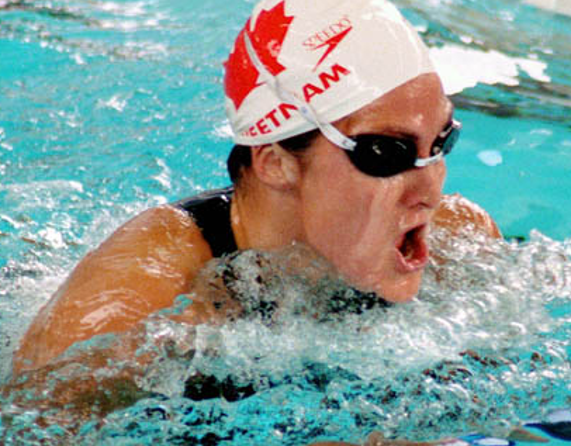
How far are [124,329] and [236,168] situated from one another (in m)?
0.93

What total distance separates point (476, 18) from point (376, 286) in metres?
7.41

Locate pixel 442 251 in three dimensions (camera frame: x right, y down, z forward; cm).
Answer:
(44, 8, 653)

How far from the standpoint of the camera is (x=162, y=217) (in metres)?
5.77

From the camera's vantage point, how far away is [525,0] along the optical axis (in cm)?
1339

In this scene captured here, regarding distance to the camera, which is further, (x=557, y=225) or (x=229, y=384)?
(x=557, y=225)

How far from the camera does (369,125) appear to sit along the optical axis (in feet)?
17.4

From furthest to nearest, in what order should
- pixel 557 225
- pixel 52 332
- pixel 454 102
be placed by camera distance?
1. pixel 454 102
2. pixel 557 225
3. pixel 52 332

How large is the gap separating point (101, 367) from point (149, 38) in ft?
24.0

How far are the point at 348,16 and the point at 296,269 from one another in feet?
2.22

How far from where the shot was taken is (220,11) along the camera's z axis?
1289cm

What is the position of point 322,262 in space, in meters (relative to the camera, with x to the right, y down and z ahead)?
(0.09, 0.10, 5.68)

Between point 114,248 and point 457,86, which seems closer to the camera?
point 114,248

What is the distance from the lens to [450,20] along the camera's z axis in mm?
12707

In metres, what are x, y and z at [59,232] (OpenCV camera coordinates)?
(-0.82, 0.04, 8.35)

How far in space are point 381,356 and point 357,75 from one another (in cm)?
79

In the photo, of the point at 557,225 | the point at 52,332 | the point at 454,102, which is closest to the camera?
the point at 52,332

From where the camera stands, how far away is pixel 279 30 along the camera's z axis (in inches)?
219

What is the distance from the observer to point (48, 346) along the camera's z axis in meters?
5.07

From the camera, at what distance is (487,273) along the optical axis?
6539 millimetres

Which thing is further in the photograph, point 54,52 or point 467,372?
point 54,52

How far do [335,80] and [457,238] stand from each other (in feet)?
4.51

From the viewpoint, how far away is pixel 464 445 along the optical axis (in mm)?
5323
